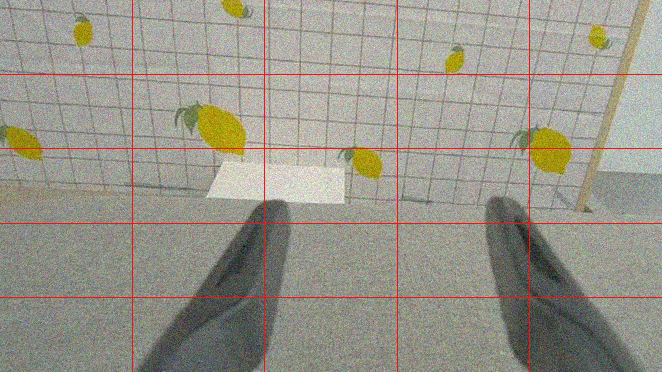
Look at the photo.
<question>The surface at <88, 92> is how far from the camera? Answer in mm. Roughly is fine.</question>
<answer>Around 886 millimeters</answer>
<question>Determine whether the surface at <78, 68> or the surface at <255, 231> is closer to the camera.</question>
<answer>The surface at <255, 231></answer>
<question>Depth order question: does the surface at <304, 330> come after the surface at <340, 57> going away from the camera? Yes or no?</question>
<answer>No</answer>
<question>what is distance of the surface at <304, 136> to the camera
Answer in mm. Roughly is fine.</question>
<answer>Around 924 millimeters</answer>
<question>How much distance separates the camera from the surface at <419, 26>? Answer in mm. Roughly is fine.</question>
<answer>Around 826 millimeters</answer>
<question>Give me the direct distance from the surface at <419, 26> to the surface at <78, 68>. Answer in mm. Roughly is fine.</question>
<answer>Around 562 millimeters</answer>
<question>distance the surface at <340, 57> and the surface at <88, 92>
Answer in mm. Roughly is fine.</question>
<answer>Around 426 millimeters</answer>
